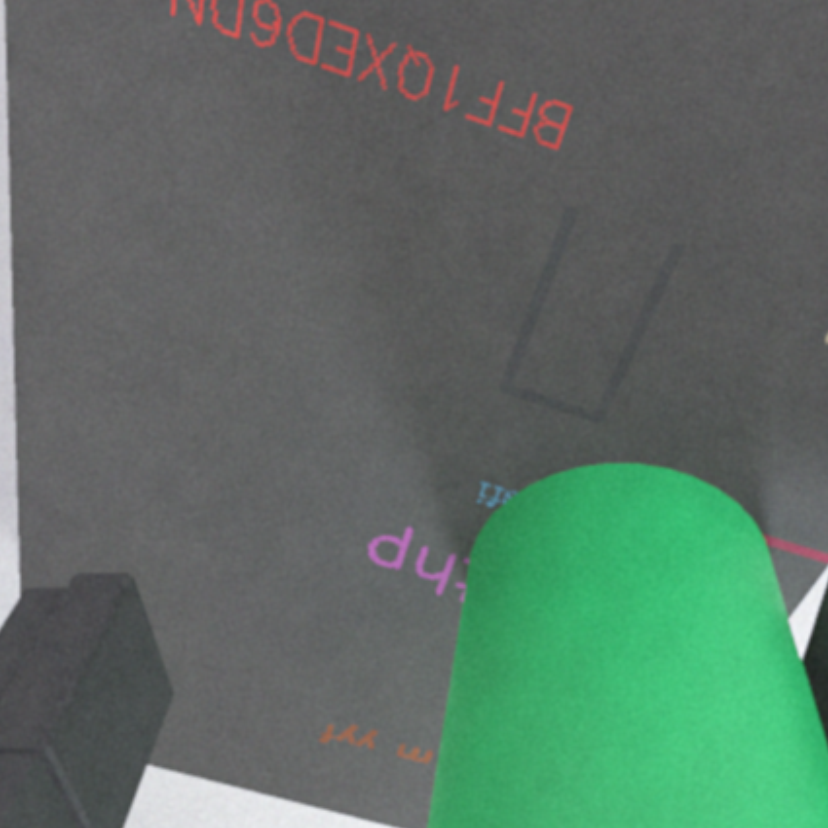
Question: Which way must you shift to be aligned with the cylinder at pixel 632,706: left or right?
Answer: right

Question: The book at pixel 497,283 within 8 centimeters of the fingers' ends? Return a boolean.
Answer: true

